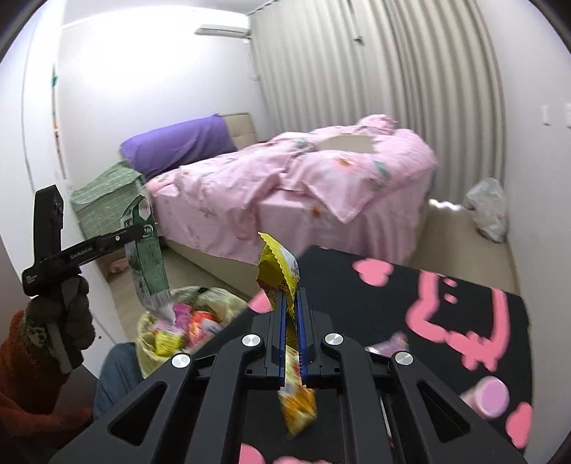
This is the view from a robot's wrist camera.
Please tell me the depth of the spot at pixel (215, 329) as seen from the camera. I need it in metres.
0.359 m
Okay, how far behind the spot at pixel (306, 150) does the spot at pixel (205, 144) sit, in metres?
1.309 m
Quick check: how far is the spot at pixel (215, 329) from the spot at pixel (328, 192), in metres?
0.380 m
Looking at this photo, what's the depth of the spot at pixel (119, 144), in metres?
1.557 m
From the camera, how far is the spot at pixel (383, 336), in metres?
0.289 m
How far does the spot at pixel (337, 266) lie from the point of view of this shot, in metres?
0.449 m
